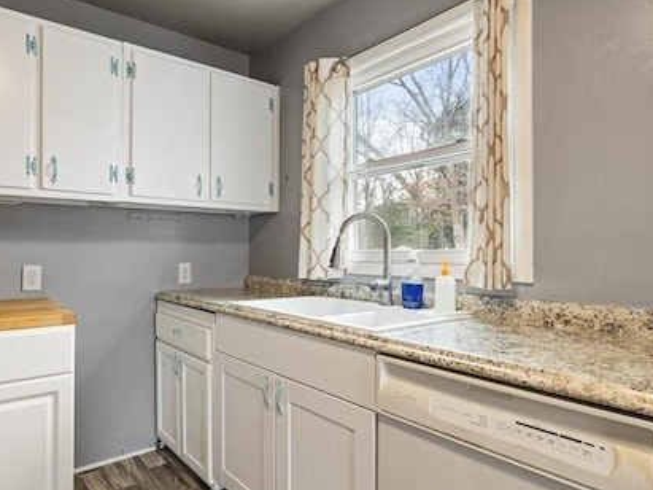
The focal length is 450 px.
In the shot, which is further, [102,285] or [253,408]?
[102,285]

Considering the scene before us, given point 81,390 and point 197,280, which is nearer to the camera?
point 81,390

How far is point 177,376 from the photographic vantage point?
214 cm

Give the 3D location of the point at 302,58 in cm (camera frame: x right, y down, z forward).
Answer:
(-14, -102, 247)

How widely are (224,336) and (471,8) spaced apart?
60.9 inches

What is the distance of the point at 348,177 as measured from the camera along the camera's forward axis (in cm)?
226

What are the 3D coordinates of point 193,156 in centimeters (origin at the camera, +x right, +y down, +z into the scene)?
(-68, -44, 221)

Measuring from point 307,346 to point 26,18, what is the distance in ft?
5.57

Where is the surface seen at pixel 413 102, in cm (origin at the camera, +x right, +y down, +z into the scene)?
(37, -62, 204)

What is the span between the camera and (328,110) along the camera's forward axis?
222cm

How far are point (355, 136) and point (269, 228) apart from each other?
75 cm

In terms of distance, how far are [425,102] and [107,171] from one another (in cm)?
142

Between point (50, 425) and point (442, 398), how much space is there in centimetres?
137

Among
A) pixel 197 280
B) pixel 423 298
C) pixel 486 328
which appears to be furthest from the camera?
pixel 197 280

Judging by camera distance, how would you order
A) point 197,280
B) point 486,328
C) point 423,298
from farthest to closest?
1. point 197,280
2. point 423,298
3. point 486,328

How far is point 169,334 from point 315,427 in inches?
44.6

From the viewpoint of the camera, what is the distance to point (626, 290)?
4.40 feet

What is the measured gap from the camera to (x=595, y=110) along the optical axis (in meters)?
1.41

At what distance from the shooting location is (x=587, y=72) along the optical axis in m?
1.43

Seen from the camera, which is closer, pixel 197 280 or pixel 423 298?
pixel 423 298

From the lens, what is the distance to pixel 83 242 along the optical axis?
2129mm

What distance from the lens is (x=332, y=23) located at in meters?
2.30

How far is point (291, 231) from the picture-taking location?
249 cm
